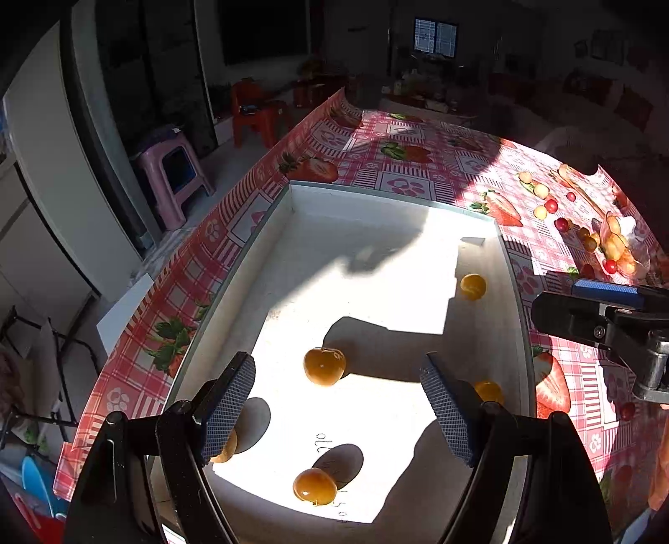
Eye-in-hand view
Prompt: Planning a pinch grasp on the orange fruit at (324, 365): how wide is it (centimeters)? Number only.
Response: 2.4

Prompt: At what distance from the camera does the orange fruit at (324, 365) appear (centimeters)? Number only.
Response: 14.3

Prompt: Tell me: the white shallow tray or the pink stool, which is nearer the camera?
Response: white shallow tray

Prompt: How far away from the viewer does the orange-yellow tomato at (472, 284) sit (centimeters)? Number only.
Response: 18.9

